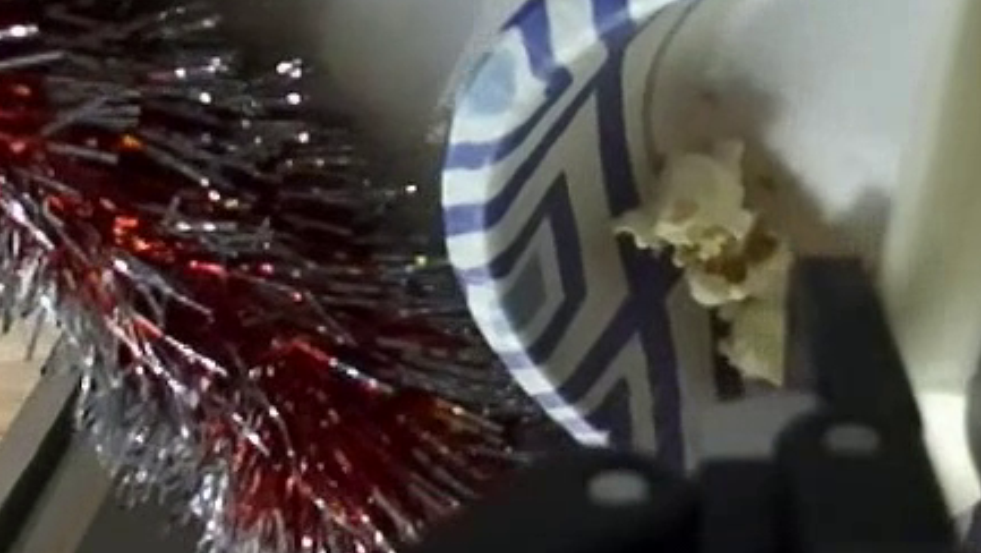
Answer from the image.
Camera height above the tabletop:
20.2cm
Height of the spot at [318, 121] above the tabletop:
0.0cm
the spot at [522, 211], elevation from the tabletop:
3.3cm
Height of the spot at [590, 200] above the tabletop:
2.1cm
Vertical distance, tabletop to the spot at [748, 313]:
1.7cm
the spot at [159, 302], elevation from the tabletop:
3.6cm
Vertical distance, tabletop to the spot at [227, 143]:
1.7cm
